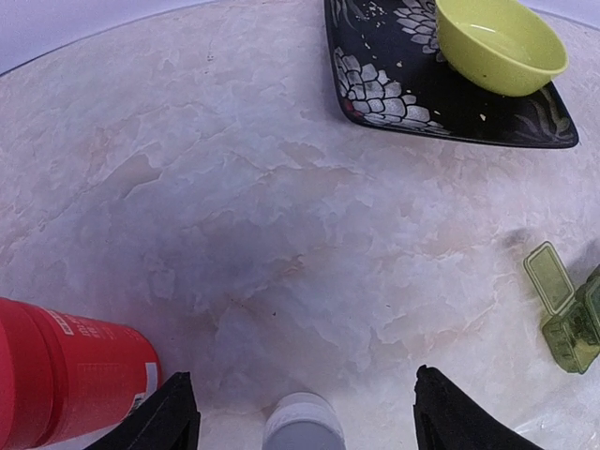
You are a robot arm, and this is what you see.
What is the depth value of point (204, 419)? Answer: approx. 14.6 centimetres
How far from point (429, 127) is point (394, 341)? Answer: approx. 12.8 centimetres
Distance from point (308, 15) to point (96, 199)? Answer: approx. 23.5 centimetres
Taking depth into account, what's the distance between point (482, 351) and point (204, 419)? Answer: approx. 15.6 centimetres
